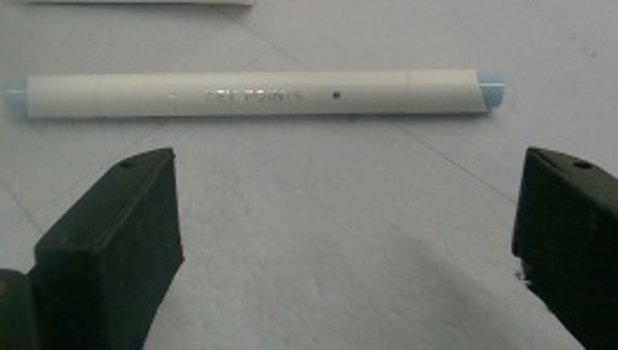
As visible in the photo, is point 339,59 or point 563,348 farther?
point 339,59

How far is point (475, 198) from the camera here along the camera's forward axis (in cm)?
13.8

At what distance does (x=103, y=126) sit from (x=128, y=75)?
1.8 cm

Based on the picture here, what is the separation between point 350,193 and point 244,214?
2.9 cm

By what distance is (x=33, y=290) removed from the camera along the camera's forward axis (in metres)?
0.06

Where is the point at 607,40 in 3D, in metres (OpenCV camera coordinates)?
(0.104, -0.047, 0.174)

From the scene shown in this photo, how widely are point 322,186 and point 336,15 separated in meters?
0.07

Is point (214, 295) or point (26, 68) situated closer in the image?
point (214, 295)

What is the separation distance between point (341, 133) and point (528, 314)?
69 mm

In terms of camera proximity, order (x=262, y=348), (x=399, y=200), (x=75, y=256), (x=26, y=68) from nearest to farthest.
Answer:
(x=75, y=256) < (x=262, y=348) < (x=399, y=200) < (x=26, y=68)

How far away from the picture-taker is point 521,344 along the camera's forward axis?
116mm

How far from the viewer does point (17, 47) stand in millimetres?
172

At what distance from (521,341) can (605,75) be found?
0.323 feet

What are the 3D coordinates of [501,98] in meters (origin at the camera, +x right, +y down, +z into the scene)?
(0.057, -0.023, 0.149)

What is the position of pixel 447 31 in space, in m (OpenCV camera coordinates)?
(0.049, -0.051, 0.177)

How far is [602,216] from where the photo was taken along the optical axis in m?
0.07

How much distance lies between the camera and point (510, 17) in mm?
181

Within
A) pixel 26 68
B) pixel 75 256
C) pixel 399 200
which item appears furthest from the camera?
pixel 26 68

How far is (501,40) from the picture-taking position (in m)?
0.17

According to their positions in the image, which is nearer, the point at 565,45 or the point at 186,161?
the point at 186,161

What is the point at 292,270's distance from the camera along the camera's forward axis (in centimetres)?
12.6

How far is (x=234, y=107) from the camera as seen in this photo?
0.483ft
